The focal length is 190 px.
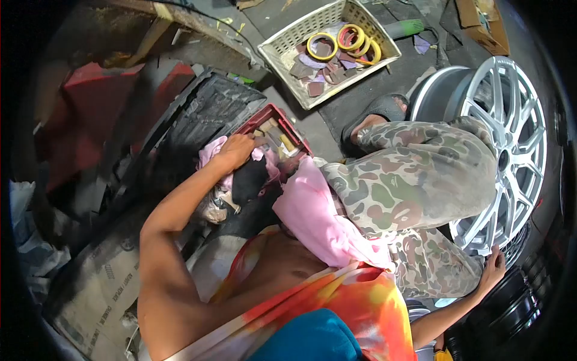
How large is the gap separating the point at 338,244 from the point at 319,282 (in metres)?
0.07

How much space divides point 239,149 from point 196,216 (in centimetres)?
27.2

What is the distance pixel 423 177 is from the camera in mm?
194

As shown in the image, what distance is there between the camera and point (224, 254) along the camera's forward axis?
0.41 meters

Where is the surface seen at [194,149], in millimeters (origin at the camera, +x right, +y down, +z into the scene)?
(-290, -113, 477)

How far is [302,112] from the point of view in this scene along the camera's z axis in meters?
0.61

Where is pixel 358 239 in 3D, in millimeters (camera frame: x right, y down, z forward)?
(102, 81, 269)

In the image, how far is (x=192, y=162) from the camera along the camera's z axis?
1.716 ft

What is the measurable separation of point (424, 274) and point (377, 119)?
46.5 cm

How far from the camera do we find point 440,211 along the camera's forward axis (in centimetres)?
18.2

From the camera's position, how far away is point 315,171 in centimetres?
32.7

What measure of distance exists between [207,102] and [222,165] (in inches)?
5.70

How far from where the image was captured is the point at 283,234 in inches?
14.56

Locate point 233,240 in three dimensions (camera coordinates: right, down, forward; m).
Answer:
(-0.160, 0.138, 0.457)

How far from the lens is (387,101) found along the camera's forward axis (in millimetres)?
491

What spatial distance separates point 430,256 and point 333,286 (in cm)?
32.4

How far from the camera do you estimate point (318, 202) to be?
11.06 inches
